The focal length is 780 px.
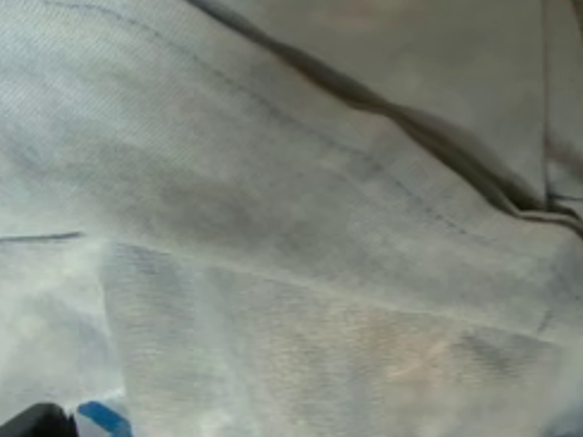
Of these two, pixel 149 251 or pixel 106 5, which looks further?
pixel 149 251

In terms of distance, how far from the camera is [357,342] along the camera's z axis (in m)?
0.181

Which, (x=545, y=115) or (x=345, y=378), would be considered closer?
(x=545, y=115)

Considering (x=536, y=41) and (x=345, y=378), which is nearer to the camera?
(x=536, y=41)

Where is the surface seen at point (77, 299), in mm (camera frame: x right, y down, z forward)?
(-52, 20, 196)

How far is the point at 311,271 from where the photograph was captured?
0.173 metres

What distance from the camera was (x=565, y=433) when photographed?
19.0 cm

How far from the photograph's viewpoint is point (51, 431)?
92mm

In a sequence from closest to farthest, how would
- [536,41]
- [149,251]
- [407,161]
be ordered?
1. [536,41]
2. [407,161]
3. [149,251]

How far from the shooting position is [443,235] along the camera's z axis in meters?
0.162

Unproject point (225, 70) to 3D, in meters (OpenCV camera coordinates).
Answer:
(-0.013, -0.029, 0.151)

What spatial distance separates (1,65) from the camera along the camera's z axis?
0.158 m

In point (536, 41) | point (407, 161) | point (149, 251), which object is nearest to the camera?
point (536, 41)

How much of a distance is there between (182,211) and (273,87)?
38 mm

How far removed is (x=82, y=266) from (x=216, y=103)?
5.8cm

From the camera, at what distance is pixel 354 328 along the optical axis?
180 mm

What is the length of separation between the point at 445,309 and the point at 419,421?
0.114 ft

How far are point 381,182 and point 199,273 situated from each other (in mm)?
49

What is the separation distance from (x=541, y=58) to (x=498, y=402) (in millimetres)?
85

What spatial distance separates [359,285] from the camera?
17.1 centimetres

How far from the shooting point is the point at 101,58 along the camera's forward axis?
0.153 m

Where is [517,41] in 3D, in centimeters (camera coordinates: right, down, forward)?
(4.1, -3.2, 13.6)

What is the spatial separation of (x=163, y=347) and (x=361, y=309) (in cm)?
5.2
